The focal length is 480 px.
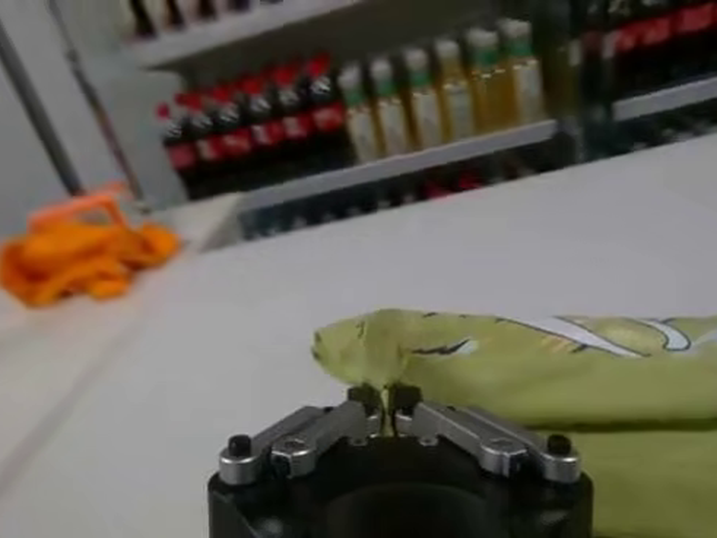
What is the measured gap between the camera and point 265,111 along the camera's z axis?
1069mm

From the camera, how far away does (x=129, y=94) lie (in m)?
1.37

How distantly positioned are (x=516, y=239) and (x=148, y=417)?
358mm

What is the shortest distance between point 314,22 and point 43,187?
1.21 m

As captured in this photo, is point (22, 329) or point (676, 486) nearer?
point (676, 486)

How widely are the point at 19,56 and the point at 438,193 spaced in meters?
1.50

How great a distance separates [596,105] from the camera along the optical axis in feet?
3.07

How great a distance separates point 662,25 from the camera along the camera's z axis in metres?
0.96

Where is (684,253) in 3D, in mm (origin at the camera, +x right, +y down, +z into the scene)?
(255, -12, 377)

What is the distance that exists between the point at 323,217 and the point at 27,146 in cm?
119.5

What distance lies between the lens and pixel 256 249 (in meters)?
0.61

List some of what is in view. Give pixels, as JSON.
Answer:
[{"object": "green fabric", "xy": [390, 358]}]

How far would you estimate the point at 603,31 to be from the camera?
0.88 meters

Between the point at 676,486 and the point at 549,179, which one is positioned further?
the point at 549,179

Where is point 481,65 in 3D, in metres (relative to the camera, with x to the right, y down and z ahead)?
(0.259, -0.430, 1.024)

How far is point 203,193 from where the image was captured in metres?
1.16

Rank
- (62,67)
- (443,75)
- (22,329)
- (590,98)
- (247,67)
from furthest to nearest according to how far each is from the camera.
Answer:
(62,67), (247,67), (443,75), (590,98), (22,329)

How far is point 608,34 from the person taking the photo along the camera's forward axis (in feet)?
2.91
